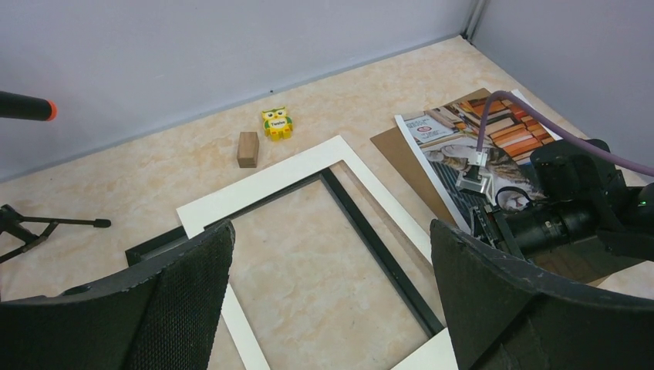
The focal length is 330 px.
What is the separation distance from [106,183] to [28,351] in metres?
0.618

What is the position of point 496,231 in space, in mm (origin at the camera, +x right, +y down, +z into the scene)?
(196, 56, 397)

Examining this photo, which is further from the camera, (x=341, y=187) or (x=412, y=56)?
(x=412, y=56)

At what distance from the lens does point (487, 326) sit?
0.094 metres

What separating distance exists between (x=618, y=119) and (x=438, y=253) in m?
0.749

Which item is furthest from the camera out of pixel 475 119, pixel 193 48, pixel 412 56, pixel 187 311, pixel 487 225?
pixel 412 56

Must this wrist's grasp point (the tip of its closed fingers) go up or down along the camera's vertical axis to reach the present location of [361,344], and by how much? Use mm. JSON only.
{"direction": "down", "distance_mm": 188}

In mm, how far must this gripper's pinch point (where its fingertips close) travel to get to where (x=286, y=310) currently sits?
347

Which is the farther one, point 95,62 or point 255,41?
point 255,41

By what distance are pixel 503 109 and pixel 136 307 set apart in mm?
757

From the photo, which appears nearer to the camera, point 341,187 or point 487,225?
point 487,225

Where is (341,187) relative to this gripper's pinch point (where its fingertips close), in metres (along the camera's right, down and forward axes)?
(0.015, -0.015, 0.410)

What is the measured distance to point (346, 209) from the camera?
0.539 metres

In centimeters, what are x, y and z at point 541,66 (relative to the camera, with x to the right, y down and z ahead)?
(47.3, -26.9, 74.8)

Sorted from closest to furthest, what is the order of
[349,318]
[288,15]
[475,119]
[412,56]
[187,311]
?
[187,311], [349,318], [288,15], [475,119], [412,56]

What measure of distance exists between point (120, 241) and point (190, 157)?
7.05 inches

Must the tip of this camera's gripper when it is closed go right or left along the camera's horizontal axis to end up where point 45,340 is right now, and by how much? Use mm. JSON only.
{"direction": "left", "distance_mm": 45}

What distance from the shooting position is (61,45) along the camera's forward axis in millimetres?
474

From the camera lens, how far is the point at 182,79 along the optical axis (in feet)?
1.982

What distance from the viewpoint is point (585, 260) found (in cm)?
50.1

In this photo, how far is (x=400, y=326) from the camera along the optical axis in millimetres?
446

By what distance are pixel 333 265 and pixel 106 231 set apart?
1.175 feet

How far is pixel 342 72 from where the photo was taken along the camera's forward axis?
754 millimetres

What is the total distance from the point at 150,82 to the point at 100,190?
0.668 ft

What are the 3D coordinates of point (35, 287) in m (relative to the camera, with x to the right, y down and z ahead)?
(-0.418, 0.145, 0.463)

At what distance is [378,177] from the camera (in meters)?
0.585

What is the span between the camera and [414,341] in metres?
0.436
